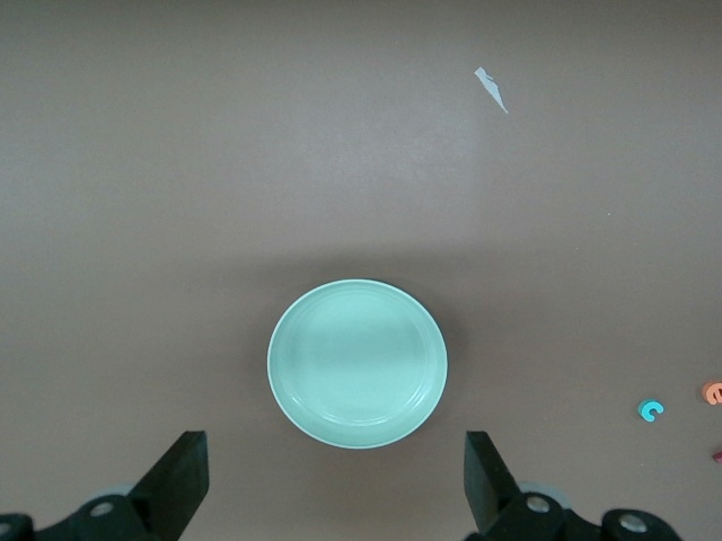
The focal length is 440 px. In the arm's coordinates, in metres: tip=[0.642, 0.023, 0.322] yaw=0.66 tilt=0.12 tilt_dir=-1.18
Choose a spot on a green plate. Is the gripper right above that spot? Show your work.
Green plate: pixel (357, 352)
Spot straight below the gripper: (364, 272)
Offset right in the picture ≈ -0.010 m
Offset up in the picture ≈ -0.090 m
Picture right, in the arm's axes = (cos(yaw), sin(yaw)) = (cos(0.66), sin(0.66)) = (0.790, 0.613)
Picture up, in the arm's axes = (-sin(yaw), cos(yaw)) = (-0.613, 0.790)
Move = offset right * picture right + offset up * picture up = -0.010 * (0.790, 0.613) + (-0.090) * (-0.613, 0.790) = (0.047, -0.077) m
New position = tip + move = (0.642, 0.023) + (0.047, -0.077) = (0.689, -0.054) m
Length of the move = sqrt(0.047^2 + (-0.077)^2) = 0.090 m
Lined up (within 0.02 m)? 0.090 >= 0.02, so no
